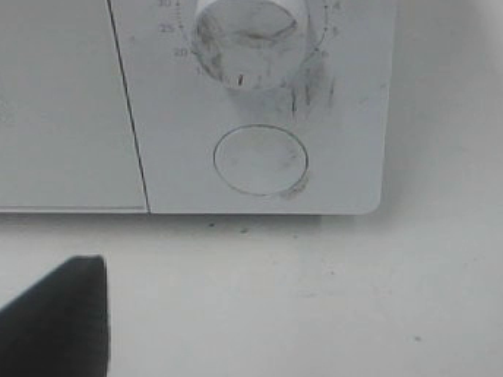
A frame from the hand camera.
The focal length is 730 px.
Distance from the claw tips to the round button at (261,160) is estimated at 16.0 centimetres.
